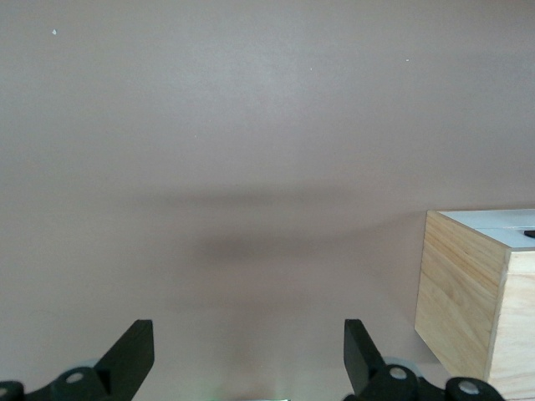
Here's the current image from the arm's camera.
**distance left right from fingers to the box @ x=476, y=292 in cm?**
31.4 centimeters right

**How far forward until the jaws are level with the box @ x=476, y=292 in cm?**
30.1 centimeters

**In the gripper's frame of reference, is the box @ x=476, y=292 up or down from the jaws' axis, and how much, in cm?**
9.5 centimeters down

